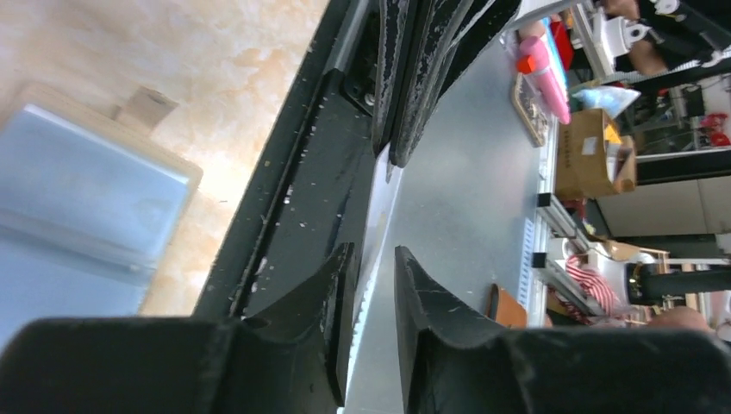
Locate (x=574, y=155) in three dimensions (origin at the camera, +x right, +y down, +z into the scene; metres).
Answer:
(1.574, -0.399, 2.871)

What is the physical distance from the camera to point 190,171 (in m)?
0.261

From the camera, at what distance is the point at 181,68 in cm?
26.6

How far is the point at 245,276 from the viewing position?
0.290 m

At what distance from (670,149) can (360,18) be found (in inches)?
189.16

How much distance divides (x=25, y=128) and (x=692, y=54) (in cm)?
158.3

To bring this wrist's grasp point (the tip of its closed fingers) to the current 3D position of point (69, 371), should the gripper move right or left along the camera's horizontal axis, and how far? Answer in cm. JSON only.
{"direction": "left", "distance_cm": 2.5}

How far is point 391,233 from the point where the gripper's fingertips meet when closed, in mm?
263

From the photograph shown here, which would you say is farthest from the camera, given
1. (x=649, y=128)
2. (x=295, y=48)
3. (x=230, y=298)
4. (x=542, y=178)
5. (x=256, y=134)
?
(x=649, y=128)

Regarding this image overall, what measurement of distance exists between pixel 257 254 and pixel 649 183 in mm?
4813

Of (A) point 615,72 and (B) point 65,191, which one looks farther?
(A) point 615,72

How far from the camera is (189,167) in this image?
10.32 inches

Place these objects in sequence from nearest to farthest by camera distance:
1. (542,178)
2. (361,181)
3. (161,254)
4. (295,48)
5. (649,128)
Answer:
(161,254) < (295,48) < (361,181) < (542,178) < (649,128)

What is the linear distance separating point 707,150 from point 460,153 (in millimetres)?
4590

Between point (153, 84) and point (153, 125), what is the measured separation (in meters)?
0.030

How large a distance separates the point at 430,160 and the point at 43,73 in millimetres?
374

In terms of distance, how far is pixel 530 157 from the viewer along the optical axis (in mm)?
731

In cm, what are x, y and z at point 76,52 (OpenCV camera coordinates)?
(-17.8, -9.3, 22.2)

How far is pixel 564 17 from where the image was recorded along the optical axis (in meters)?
0.901

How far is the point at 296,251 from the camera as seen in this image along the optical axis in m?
0.321

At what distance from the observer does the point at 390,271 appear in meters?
0.402

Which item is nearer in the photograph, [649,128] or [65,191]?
[65,191]

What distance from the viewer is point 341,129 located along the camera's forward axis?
37.2cm

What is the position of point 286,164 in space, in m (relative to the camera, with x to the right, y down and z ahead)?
(-0.074, -0.037, 0.326)

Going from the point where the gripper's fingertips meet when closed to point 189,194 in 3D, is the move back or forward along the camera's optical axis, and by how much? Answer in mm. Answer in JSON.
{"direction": "forward", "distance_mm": 110}

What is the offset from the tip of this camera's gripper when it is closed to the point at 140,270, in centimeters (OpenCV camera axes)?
(-14.4, 2.0, 8.0)

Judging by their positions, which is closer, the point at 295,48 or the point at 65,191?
the point at 65,191
